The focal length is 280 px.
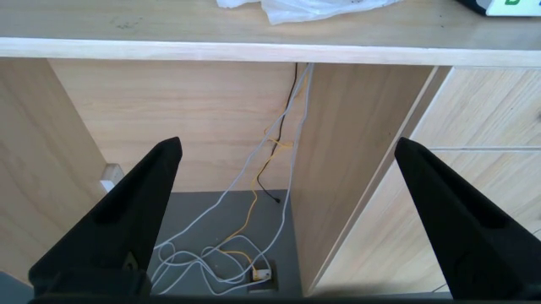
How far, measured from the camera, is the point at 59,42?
0.26 metres

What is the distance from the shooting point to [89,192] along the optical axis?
0.95 metres

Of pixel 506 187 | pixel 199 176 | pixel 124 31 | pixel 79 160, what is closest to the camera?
pixel 124 31

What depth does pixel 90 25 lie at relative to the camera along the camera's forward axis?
276 millimetres

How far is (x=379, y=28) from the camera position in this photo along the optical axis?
0.30 meters

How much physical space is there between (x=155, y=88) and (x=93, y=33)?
23.67 inches

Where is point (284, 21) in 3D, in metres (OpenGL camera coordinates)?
(0.019, 0.144, -0.291)

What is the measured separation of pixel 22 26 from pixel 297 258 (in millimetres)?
1021

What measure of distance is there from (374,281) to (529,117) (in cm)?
57.7

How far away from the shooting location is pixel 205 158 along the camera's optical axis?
1084 millimetres

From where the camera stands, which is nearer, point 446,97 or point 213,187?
point 446,97

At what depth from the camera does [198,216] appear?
1150 mm

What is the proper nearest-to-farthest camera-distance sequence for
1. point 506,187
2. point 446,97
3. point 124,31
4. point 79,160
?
point 124,31 → point 446,97 → point 506,187 → point 79,160

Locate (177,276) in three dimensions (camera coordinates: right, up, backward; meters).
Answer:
(-0.326, -0.435, -1.024)

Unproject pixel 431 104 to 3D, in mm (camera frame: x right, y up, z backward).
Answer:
(202, 67, -337)

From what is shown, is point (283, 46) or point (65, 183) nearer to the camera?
point (283, 46)

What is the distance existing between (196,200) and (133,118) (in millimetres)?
438

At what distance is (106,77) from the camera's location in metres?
0.80

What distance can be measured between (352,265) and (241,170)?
1.935 ft

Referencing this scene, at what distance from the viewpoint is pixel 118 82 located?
81.9cm

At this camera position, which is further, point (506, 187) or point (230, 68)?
point (230, 68)

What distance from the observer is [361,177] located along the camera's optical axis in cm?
50.4

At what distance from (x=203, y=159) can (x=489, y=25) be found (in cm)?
93.1
